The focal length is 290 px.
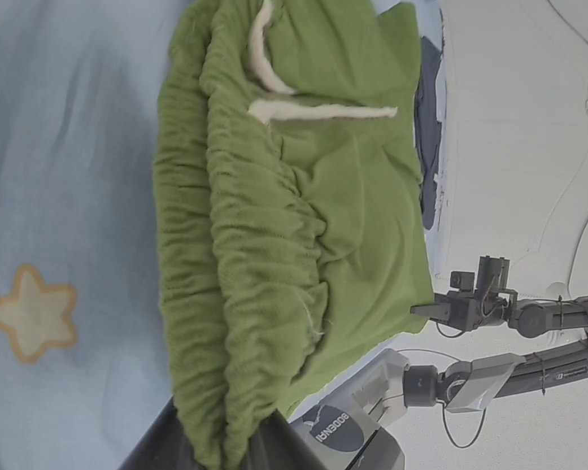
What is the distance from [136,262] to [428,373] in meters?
0.593

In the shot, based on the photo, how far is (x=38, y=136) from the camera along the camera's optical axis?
0.074 metres

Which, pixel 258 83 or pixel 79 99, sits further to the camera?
pixel 258 83

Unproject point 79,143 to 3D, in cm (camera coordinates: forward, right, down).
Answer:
(8.8, -7.9, -3.6)

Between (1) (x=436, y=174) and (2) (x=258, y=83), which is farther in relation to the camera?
(1) (x=436, y=174)

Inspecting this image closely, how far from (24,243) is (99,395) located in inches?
3.04

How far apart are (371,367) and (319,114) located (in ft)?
1.615

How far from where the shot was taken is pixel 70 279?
90mm

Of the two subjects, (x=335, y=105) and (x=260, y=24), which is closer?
(x=260, y=24)

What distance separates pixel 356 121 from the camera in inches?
8.75

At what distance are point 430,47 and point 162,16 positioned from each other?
73.4 cm

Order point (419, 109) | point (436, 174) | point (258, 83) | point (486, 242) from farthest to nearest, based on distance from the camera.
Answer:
point (486, 242) > point (436, 174) > point (419, 109) > point (258, 83)

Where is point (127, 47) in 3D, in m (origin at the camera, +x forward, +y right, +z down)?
(0.097, -0.066, -0.081)

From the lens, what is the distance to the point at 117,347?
11.0 centimetres

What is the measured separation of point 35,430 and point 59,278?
0.228 ft

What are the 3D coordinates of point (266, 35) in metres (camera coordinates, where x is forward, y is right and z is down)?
(0.135, -0.010, -0.103)

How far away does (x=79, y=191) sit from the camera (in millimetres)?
91

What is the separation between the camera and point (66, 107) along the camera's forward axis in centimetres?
8.1

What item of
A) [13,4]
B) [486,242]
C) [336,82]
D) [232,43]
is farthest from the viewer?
[486,242]

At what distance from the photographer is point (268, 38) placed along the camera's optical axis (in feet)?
0.446

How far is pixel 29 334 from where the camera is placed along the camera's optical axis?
76mm

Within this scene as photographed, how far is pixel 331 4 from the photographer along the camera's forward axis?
0.581 feet

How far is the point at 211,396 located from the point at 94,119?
107 millimetres
